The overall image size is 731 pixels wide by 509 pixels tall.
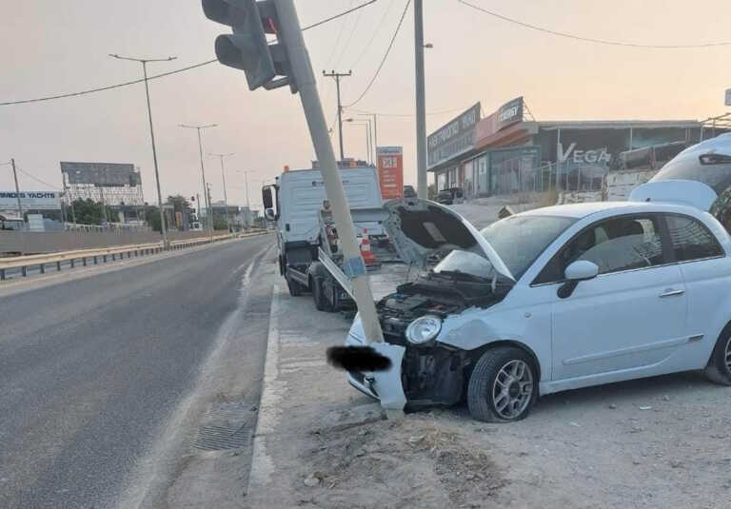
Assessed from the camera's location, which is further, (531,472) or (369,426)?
(369,426)

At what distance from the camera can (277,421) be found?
4.36 m

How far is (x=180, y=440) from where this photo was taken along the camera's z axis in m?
4.31

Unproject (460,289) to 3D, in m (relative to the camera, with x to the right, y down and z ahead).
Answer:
(0.77, 0.29, 4.16)

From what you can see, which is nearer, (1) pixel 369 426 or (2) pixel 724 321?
(1) pixel 369 426

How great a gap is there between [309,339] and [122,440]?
131 inches

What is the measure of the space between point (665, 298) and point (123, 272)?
19806 millimetres

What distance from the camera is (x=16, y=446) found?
13.9 ft

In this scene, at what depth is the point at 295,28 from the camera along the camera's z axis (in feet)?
12.0

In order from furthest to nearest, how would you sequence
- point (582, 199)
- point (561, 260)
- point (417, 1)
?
point (582, 199)
point (417, 1)
point (561, 260)

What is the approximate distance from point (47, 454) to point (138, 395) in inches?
53.0

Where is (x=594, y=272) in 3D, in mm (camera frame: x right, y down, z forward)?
(1744, 138, 3918)

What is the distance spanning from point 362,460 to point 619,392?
2535 mm

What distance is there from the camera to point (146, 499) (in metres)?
3.37

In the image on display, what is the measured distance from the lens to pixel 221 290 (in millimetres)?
13961

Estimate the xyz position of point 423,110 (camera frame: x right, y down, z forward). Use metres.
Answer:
(1.46, -3.64, 13.01)

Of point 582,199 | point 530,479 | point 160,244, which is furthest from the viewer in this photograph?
point 160,244

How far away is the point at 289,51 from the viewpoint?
3.68m

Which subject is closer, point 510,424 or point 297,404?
point 510,424

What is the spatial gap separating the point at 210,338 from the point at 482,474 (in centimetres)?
601

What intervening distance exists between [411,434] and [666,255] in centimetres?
275

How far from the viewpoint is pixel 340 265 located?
867 cm

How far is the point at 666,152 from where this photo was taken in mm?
21594
